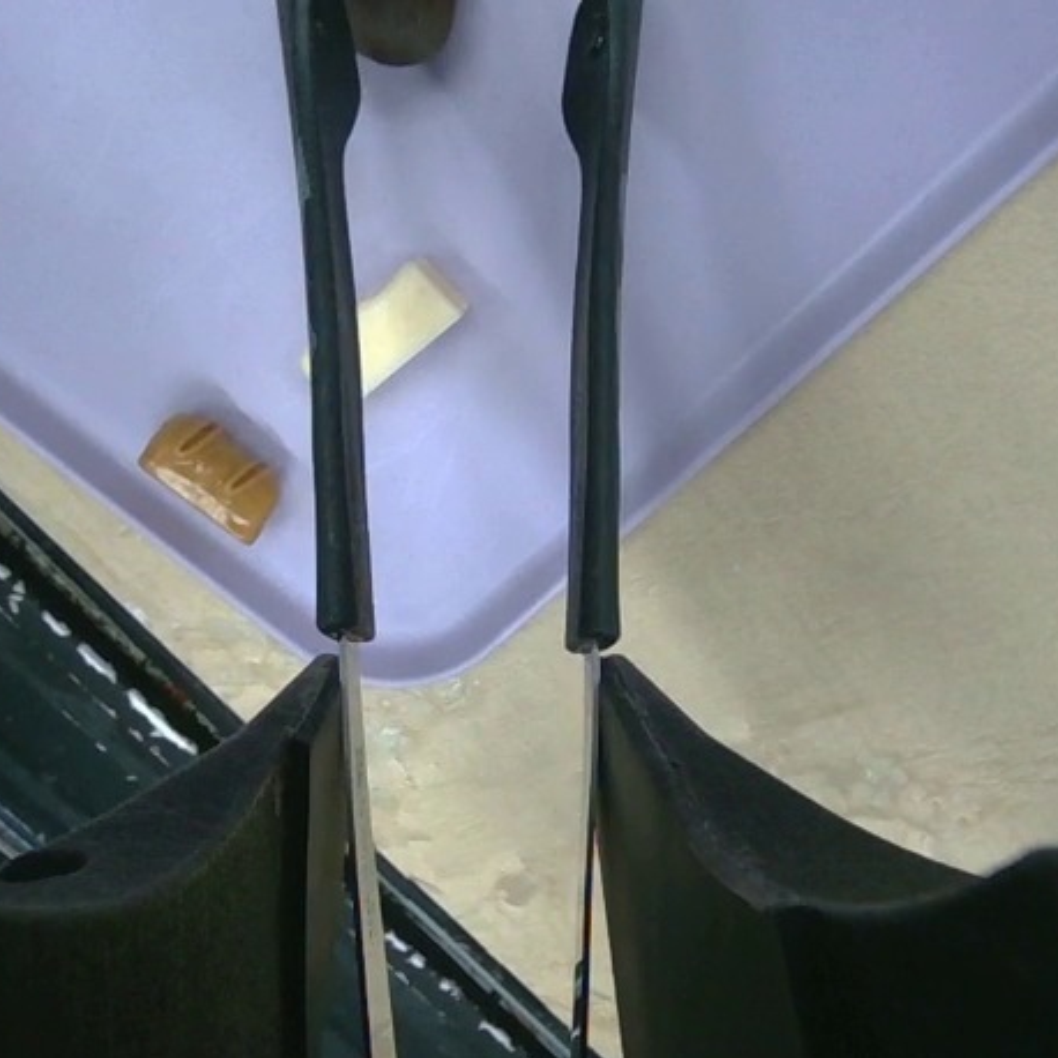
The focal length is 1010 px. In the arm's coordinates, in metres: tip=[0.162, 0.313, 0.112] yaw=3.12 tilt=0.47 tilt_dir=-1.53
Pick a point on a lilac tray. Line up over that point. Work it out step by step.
Lilac tray: at (12, 162)
Spot straight below the gripper: (489, 460)
Gap right in the image ≈ -0.102 m
Gap up in the image ≈ 0.067 m
Image right, in the arm's axes = (cos(yaw), sin(yaw)) = (cos(3.12), sin(3.12)) = (-1.000, 0.022)
Image up, in the arm's axes = (-sin(yaw), cos(yaw)) = (-0.022, -1.000)
Move = gap right * image right + gap up * image up = -0.102 * (-1.000, 0.022) + 0.067 * (-0.022, -1.000) = (0.101, -0.069) m
New position = tip + move = (0.162, 0.313) + (0.101, -0.069) = (0.263, 0.244) m
Length of the move = sqrt(0.101^2 + (-0.069)^2) = 0.122 m
Lined up to begin with (within 0.02 m)? 0.122 >= 0.02, so no
